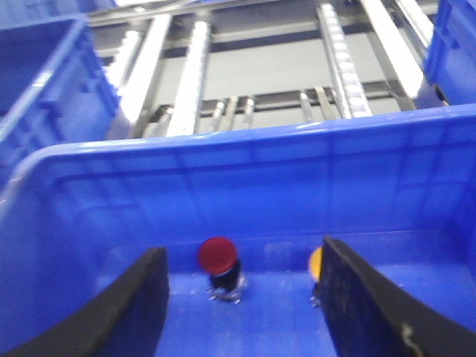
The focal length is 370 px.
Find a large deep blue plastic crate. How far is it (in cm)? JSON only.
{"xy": [384, 184], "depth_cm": 35.6}
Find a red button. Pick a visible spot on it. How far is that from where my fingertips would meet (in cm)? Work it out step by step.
Where the fingertips would meet: at (245, 270), depth ≈ 11.7 cm
Red button: at (217, 252), depth ≈ 34.6 cm
Ahead = object depth - fingertip depth = 34.6 - 11.7 = 22.9 cm
Right of the fingertips ≈ -2.0 cm
Down from the fingertips ≈ 4.6 cm
Total distance = sqrt(ahead^2 + right^2 + down^2) = sqrt(22.9^2 + (-2.0)^2 + 4.6^2) = 23.4 cm
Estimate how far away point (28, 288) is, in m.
0.322
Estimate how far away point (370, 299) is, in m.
0.080
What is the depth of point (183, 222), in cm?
41.5
